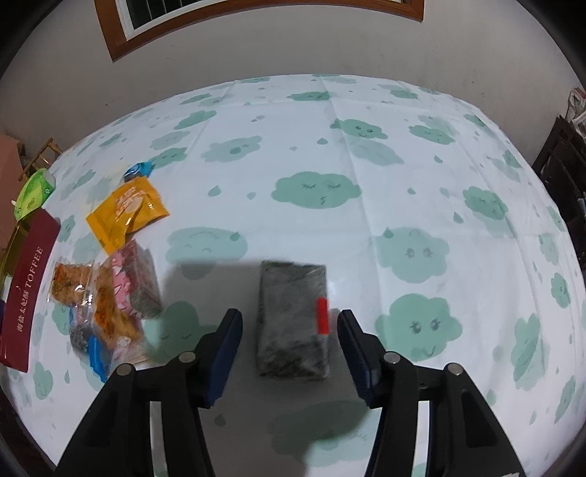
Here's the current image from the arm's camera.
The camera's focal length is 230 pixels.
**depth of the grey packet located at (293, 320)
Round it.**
11 centimeters

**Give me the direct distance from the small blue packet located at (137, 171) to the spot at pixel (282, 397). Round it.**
25 centimeters

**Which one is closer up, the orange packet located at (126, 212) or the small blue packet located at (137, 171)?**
the orange packet

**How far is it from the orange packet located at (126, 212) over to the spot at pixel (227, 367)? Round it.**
16 centimeters

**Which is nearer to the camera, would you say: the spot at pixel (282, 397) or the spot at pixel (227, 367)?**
the spot at pixel (227, 367)

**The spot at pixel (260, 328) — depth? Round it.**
10 centimeters

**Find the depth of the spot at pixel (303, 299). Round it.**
11 centimeters

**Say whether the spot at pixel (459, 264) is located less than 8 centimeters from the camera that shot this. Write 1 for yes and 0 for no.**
0

